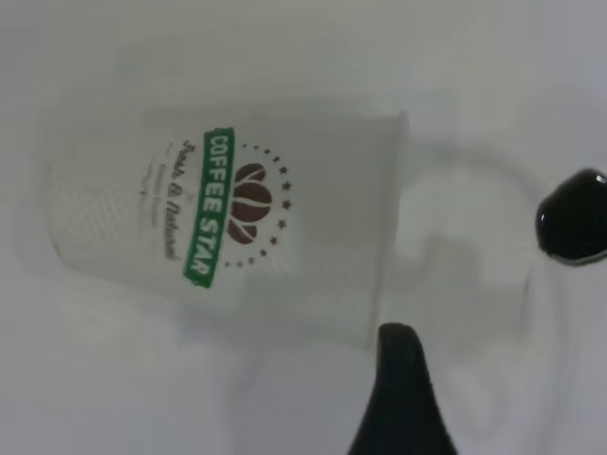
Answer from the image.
Relative to the camera, the point at <285, 98> sits at a depth of 26.6 cm.
The camera is separated from the point at <10, 408> by 27.5 cm.
In the comparison between the point at <591, 61> and the point at <128, 218>, the closer to the camera is the point at <128, 218>.
From the look of it, the point at <364, 16> is 26.3 cm from the camera.
The distance between the lens and the point at <121, 316> is 27.2 cm.
